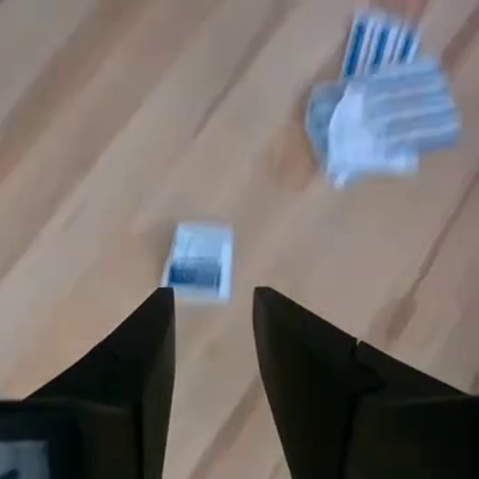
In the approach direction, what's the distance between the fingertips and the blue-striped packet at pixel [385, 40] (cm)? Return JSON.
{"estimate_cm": 25.2}
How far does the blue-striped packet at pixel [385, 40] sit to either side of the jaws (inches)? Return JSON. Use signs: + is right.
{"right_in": 5.5}
